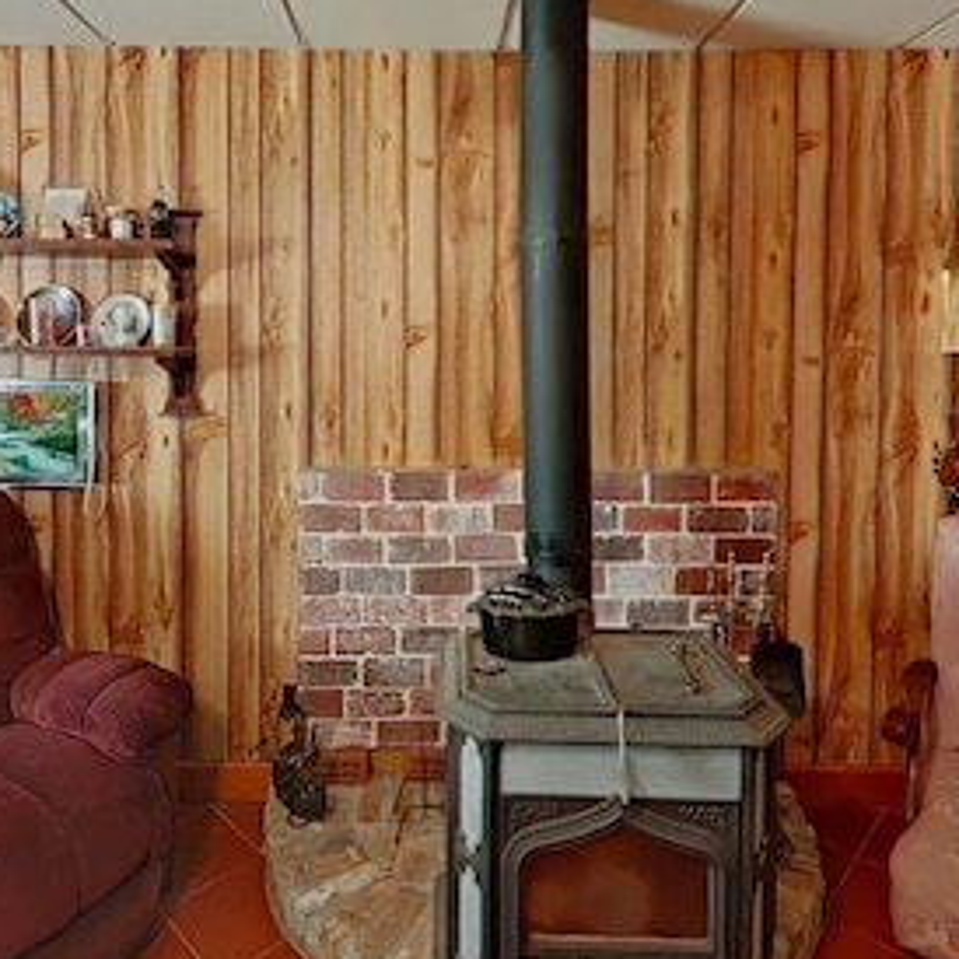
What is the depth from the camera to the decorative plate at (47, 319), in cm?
265.4
